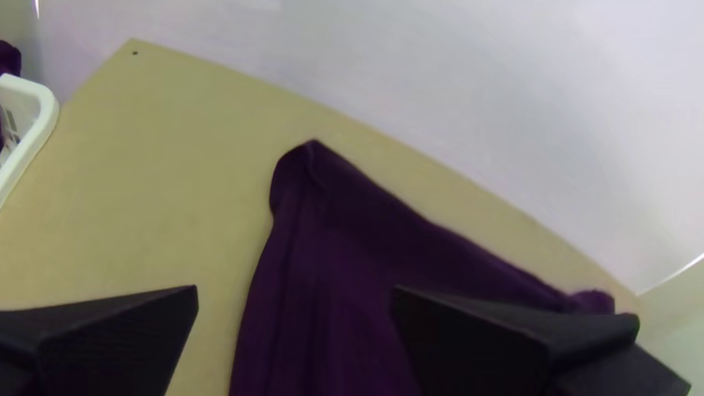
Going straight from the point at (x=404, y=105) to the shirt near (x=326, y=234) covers 29.8 centimetres.
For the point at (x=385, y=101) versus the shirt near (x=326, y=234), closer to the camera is the shirt near (x=326, y=234).
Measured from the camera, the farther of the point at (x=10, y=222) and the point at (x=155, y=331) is the point at (x=10, y=222).
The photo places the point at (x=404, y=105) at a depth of 49.9 centimetres.
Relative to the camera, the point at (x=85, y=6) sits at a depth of 37.7 centimetres.
